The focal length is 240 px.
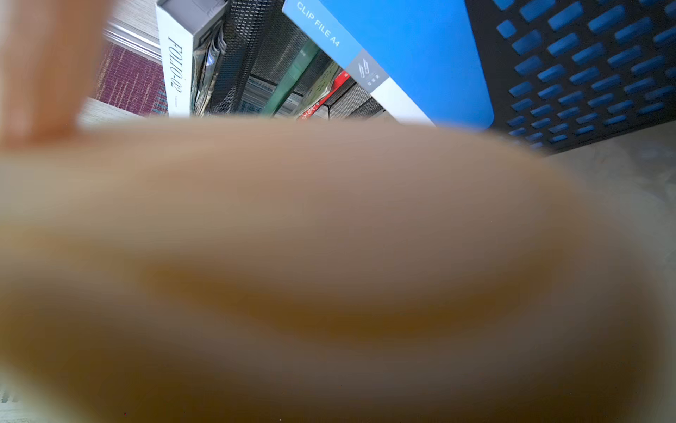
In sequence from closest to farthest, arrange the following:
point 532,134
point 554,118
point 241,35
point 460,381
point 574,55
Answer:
point 460,381
point 574,55
point 554,118
point 532,134
point 241,35

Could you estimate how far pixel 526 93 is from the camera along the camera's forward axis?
0.678 ft

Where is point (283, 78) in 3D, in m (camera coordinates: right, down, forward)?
(-0.081, -0.198, 0.386)

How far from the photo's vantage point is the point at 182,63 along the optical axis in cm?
30.3

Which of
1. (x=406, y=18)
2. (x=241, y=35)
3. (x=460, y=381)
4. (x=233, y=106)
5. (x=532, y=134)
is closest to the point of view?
(x=460, y=381)

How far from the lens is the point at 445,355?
0.269 feet

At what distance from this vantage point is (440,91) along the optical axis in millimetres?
257

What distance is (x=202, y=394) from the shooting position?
6.4 cm

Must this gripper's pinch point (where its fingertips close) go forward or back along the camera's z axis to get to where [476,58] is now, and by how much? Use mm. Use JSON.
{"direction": "forward", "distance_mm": 116}

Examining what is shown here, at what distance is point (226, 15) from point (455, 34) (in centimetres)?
27.1

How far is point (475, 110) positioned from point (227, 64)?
1.182 ft

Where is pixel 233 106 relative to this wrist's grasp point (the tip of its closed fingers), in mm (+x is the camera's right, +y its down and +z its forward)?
(-228, -269, 444)

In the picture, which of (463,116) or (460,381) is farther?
(463,116)

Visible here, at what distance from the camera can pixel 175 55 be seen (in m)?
0.297

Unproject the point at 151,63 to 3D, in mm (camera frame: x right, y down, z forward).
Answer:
(-427, -317, 554)

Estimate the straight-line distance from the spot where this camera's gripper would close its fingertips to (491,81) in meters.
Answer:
0.226

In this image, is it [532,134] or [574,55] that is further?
[532,134]

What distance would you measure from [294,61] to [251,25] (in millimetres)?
66

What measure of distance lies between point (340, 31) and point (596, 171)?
300 millimetres

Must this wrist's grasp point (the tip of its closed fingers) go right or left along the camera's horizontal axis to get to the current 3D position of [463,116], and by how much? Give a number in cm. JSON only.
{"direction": "right", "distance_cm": 14.8}

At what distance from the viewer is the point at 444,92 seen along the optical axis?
0.839ft

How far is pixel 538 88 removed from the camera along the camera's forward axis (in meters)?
0.201

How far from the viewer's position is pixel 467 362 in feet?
0.282

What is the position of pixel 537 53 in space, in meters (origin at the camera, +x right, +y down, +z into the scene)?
(0.149, -0.107, 0.174)

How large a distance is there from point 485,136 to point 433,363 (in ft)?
0.902

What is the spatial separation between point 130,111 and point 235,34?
38.5 cm
